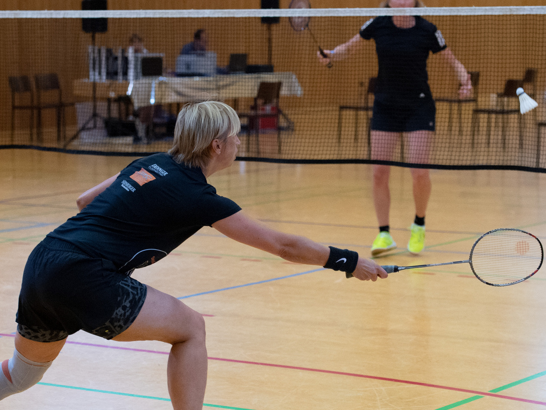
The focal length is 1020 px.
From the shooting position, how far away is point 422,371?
446 cm

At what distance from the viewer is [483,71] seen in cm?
1921

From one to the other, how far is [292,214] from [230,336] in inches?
149

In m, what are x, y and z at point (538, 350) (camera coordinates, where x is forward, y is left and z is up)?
(4.76, -1.25, -0.68)

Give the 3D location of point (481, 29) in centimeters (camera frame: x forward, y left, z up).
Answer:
(1784, -366, 309)

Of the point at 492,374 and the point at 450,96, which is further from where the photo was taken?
the point at 450,96

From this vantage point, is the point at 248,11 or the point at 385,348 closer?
the point at 385,348

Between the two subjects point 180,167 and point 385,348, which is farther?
point 385,348

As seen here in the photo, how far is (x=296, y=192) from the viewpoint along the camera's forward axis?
10295 millimetres

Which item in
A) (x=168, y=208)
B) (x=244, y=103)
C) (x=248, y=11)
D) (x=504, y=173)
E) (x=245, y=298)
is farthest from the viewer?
(x=244, y=103)

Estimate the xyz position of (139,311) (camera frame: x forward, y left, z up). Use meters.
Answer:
(3.20, 0.41, -0.33)

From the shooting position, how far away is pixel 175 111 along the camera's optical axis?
616 inches

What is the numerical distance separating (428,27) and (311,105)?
1177 cm

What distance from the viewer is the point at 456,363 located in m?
4.57

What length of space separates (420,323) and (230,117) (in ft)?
7.64

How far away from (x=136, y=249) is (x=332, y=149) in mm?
10261

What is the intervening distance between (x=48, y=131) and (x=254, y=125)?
11.1 ft

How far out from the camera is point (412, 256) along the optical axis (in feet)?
23.0

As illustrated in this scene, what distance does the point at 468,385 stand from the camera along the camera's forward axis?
4238 millimetres

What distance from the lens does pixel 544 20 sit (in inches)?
757

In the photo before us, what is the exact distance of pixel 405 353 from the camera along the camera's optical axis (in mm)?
4740

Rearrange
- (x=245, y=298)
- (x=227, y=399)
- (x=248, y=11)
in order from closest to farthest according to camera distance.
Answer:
(x=227, y=399) → (x=245, y=298) → (x=248, y=11)

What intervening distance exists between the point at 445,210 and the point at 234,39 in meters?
10.0
